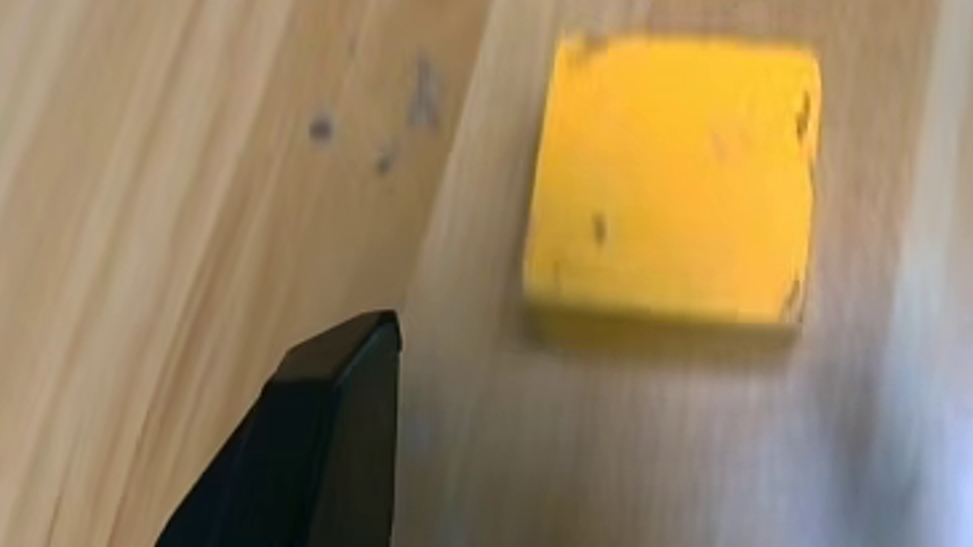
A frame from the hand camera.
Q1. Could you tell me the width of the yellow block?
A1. 39 millimetres.

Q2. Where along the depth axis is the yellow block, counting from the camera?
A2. 151 millimetres.

